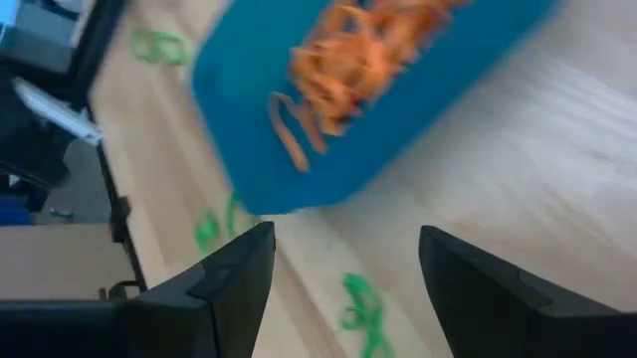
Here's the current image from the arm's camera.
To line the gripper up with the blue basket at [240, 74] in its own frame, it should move 6.7 cm left and 4.7 cm up.
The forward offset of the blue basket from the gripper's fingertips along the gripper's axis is 14.4 cm.
